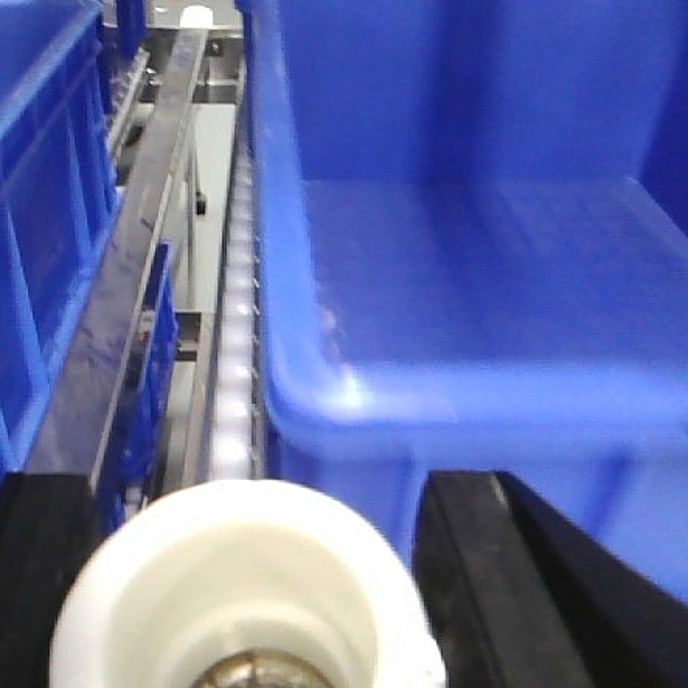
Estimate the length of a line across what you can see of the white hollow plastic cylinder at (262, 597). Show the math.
Real span ~ 4.3 cm
Opposite edges: (69, 597), (418, 597)
Span in the image = 418 - 69 = 349 px
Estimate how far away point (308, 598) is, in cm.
10.8
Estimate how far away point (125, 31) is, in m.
0.87
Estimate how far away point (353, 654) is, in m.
0.10
